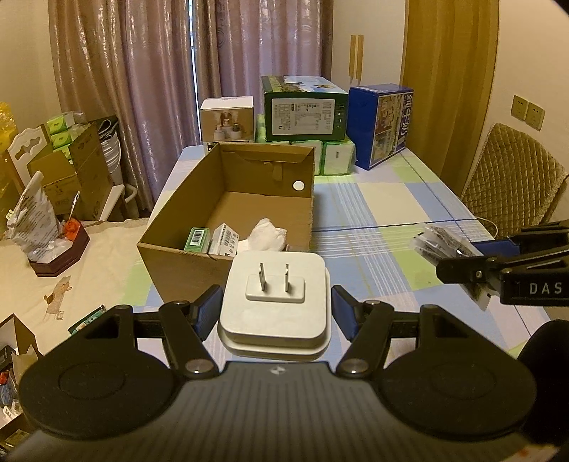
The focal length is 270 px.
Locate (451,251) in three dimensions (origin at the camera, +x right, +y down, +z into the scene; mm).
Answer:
(130, 20, 167)

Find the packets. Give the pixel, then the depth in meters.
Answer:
(444,243), 0.172 meters

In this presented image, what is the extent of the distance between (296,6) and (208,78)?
700 millimetres

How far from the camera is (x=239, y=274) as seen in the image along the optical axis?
14.0 cm

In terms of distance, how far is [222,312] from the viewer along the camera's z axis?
0.404 feet

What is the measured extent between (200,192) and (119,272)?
0.52 meters

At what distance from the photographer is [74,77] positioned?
46.44 inches

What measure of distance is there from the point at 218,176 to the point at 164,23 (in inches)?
50.81

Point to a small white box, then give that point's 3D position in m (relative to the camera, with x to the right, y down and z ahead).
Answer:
[227, 118], at (-0.123, -0.262, 0.609)

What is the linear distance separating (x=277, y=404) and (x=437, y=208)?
67.8 cm

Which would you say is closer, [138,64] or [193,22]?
[193,22]

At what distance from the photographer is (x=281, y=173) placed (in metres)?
0.57

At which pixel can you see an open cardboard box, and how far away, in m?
[199, 259], 0.291 m

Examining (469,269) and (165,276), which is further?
(165,276)

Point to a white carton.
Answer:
[223, 243]

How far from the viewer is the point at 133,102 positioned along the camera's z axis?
1.37 m

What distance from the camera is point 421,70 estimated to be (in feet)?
2.36

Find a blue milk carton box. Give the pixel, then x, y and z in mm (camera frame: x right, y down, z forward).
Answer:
(382, 124), at (295, -283, 666)

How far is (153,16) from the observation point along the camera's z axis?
1.06 m

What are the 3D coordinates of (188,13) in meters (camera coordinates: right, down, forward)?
(-0.506, -1.201, 1.080)

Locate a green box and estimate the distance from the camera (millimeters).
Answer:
[304, 108], 582 millimeters

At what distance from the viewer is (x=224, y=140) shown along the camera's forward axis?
0.65m

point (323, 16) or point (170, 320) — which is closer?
point (170, 320)
